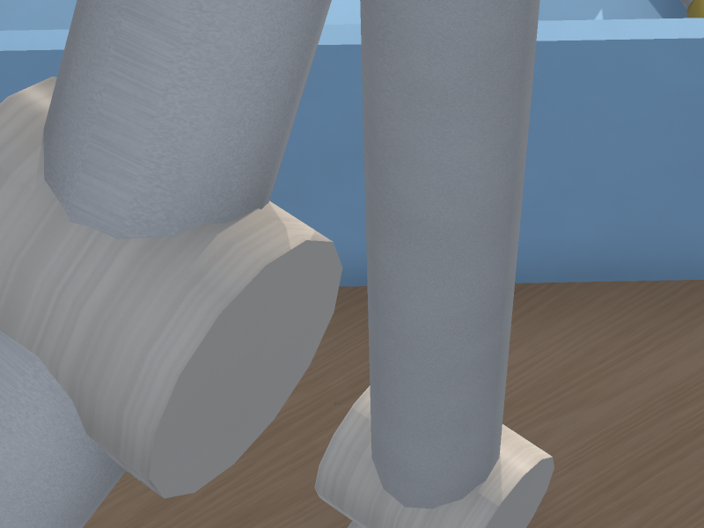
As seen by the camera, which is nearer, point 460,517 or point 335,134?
point 460,517

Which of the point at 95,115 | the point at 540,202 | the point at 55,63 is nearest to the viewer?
the point at 95,115

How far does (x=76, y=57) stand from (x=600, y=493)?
0.538m

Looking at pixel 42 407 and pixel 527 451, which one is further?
pixel 527 451

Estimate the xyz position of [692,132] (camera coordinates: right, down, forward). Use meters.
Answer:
(0.135, -0.052, 0.848)

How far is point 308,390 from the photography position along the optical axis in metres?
0.911

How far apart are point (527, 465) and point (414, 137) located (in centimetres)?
21.9

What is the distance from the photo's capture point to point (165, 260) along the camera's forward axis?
38.6 centimetres

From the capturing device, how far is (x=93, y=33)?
382 mm

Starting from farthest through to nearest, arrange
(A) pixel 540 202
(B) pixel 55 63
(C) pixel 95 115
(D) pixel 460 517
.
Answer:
(A) pixel 540 202, (B) pixel 55 63, (D) pixel 460 517, (C) pixel 95 115

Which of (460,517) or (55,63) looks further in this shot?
(55,63)

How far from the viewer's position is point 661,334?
0.925m

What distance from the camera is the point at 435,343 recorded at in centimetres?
63.1

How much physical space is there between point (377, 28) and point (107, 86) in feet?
0.484

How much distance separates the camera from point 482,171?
557 mm

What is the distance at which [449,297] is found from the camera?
609 millimetres

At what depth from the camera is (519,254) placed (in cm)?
92.1

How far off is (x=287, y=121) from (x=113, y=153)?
0.033 m

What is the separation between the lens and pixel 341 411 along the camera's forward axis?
90.6 centimetres

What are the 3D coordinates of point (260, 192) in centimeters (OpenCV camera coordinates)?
(-1.7, -1.3, 39.7)

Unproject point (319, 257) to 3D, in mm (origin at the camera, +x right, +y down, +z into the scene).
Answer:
(-6, -1, 405)

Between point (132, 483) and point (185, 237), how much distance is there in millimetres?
512

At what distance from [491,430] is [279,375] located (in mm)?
284
